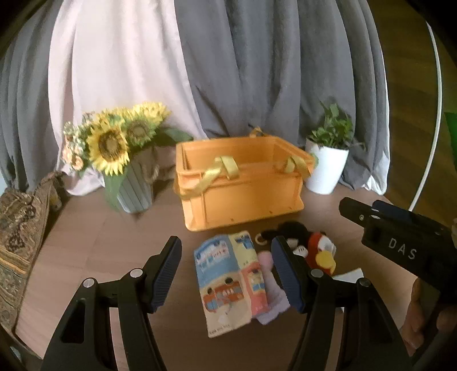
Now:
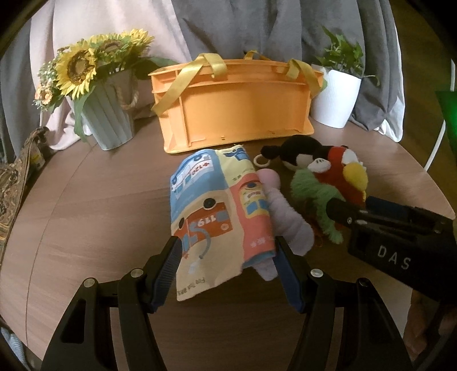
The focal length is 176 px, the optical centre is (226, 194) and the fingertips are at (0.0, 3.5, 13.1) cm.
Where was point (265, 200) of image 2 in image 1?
[263, 283]
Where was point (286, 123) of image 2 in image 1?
[281, 203]
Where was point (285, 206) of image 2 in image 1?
[275, 285]
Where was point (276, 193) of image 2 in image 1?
[270, 276]
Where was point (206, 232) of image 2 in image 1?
[228, 299]
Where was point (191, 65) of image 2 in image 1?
[212, 168]
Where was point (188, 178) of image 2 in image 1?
[211, 259]
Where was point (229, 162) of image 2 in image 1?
[239, 248]
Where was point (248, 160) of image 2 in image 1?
[253, 248]
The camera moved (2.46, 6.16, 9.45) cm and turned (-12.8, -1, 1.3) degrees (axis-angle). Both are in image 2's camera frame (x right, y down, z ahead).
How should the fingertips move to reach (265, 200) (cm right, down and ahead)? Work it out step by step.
Match in image 1: (263, 283)
Lens distortion: too large to triangulate
Depth: about 13.0 cm
Right of the camera = (x - centre x) * depth / focal length = (265 - 226) * 13.0 / 176 = 2.9 cm
Down from the camera = (y - centre y) * depth / focal length = (200 - 194) * 13.0 / 176 = 0.4 cm
From the fingertips = (right, down, depth) - fingertips = (2.9, 0.4, 13.0) - (0.0, 3.5, 13.1) = (2.9, -3.1, -0.1) cm
Between the fingers? no
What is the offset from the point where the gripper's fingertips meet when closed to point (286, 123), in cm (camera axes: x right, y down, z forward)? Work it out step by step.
Match in image 1: (281, 203)
Lens distortion: too large to triangulate
Depth: about 29.3 cm
Right of the camera: about 11.0 cm
Down from the camera: about -13.0 cm
From the fingertips = (right, down, depth) - fingertips = (11.0, -13.0, 29.3) - (0.0, 3.5, 13.1) = (11.0, -16.5, 16.2) cm
Between the fingers? no
